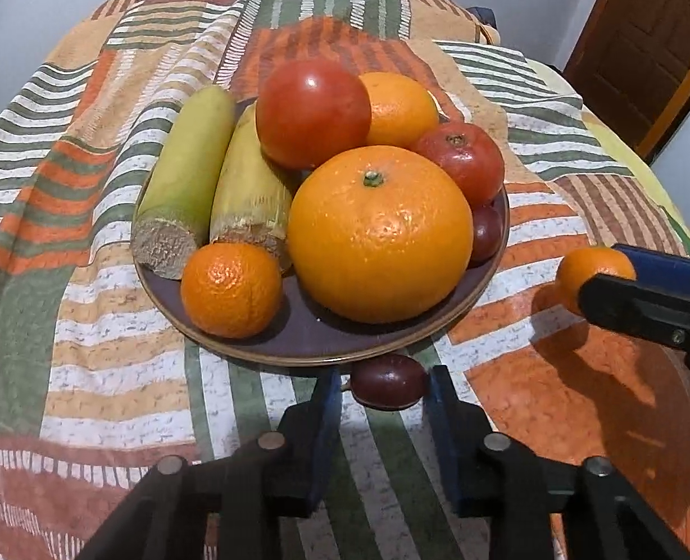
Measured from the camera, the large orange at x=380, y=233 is 10 cm away.
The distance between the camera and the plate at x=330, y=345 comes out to 12 cm.
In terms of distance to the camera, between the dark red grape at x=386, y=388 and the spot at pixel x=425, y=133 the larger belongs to the spot at pixel x=425, y=133.
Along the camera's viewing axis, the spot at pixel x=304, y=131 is 12 cm out.
